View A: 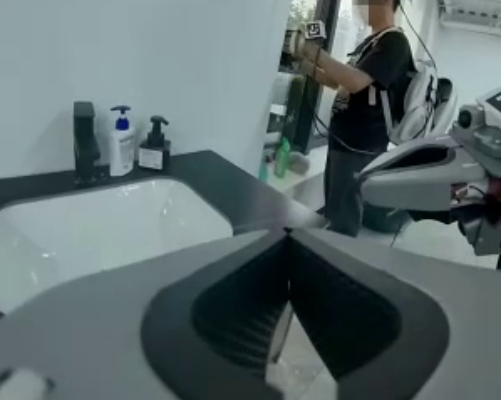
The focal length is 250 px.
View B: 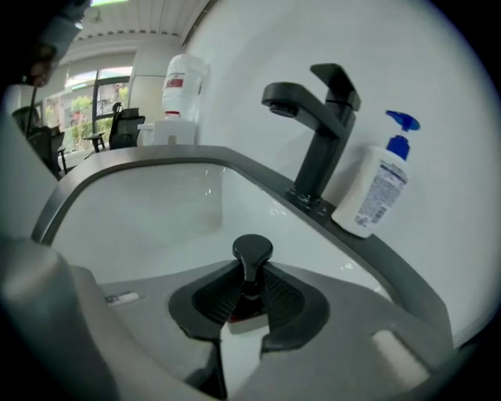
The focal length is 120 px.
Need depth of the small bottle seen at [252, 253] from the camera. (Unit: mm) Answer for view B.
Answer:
102
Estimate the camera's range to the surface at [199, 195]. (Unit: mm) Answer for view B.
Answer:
258
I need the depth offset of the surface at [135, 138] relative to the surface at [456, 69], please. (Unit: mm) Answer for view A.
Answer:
-2103
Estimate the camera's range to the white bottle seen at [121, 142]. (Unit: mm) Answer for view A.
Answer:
564
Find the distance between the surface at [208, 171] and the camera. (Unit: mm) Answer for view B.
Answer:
269
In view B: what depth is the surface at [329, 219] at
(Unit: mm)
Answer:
156
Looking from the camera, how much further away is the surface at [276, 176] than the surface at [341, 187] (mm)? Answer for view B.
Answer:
74
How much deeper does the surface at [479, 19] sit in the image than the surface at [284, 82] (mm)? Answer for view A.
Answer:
762
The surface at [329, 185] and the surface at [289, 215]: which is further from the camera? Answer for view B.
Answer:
surface at [329, 185]
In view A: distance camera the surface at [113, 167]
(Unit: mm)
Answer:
590
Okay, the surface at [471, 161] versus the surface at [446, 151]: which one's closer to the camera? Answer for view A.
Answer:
surface at [471, 161]
